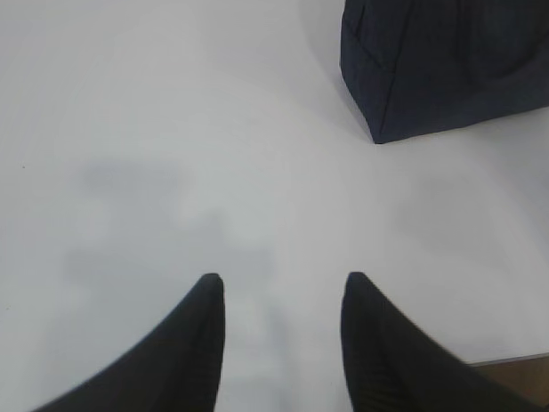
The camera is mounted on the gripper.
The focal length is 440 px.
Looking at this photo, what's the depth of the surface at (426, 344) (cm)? 8.3 cm
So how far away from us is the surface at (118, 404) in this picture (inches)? 2.6 in
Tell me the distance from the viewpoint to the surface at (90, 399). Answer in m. 0.066 m
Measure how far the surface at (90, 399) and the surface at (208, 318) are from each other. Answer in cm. 3.5 cm
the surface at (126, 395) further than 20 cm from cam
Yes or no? no
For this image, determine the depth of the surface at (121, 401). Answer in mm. 65 mm
